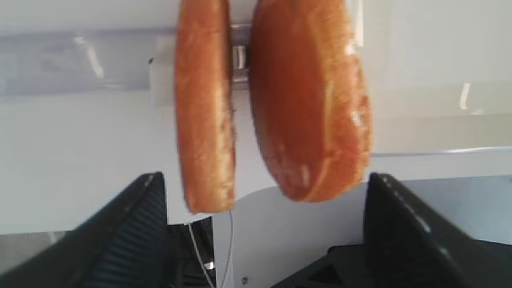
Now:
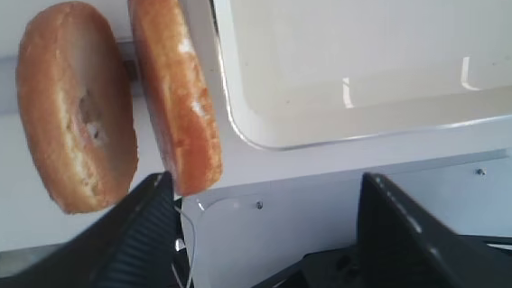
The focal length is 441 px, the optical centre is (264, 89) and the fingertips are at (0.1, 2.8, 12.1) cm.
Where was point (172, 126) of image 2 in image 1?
[326, 135]
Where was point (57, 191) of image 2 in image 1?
[194, 192]
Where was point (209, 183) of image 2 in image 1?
[338, 195]
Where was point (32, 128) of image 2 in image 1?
[187, 125]
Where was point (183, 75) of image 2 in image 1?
[347, 80]
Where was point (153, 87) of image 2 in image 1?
[294, 87]
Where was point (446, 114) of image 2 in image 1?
out of view
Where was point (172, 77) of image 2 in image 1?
[336, 81]
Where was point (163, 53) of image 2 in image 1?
[330, 54]
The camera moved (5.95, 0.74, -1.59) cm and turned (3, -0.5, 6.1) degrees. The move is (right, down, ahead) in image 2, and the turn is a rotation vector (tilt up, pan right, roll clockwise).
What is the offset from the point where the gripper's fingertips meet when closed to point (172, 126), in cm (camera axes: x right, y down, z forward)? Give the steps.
Same point in image 1: (326, 135)
Lens distortion: small
With the camera's turn undone = (326, 135) rotated by (-3, 0.5, -6.1) degrees = (336, 151)
Disparity in x = 336 − 172 = 164 px
Pixels from centre = 336 − 264 = 72 px
Depth = (focal length × move right − pixels from centre × move ahead) ÷ disparity = (441 × 5.95 − 72 × (-1.59)) ÷ 164 = (2623.95 − (-114.48)) ÷ 164 = 2738.43 ÷ 164 = 16.7 cm
Right of the camera = (x − centre x) × depth ÷ focal length = (172 − 264) × 16.7 ÷ 441 = -3.5 cm
Down from the camera = (y − centre y) × depth ÷ focal length = (126 − 89) × 16.7 ÷ 441 = 1.4 cm
Offset = (right, down, depth) − fingertips = (-3.5, 1.4, 16.7) − (0.1, 2.8, 12.1) = (-3.6, -1.4, 4.6) cm
Between the fingers? no
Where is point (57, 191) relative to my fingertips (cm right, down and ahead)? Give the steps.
Same point in image 1: (194, 192)
Lens distortion: small
With the camera's turn undone = (194, 192) rotated by (-3, 0.5, -6.1) degrees = (210, 223)
Disparity in x = 210 − 57 = 153 px
Pixels from centre = 210 − 264 = -54 px
Depth = (focal length × move right − pixels from centre × move ahead) ÷ disparity = (441 × 5.95 − (-54) × (-1.59)) ÷ 153 = (2623.95 − 85.86) ÷ 153 = 2538.09 ÷ 153 = 16.6 cm
Right of the camera = (x − centre x) × depth ÷ focal length = (57 − 264) × 16.6 ÷ 441 = -7.8 cm
Down from the camera = (y − centre y) × depth ÷ focal length = (191 − 89) × 16.6 ÷ 441 = 3.8 cm
Offset = (right, down, depth) − fingertips = (-7.8, 3.8, 16.6) − (0.1, 2.8, 12.1) = (-7.9, 1.0, 4.5) cm
Between the fingers? no
